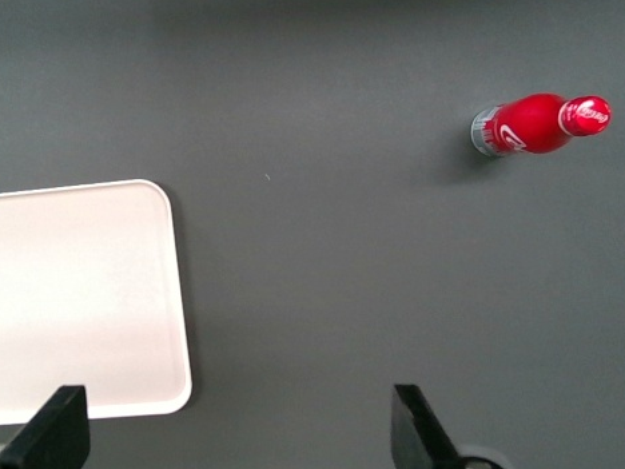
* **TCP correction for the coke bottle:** 22.5 centimeters to the right, then 9.6 centimeters up.
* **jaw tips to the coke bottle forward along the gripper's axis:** 26.5 centimeters.
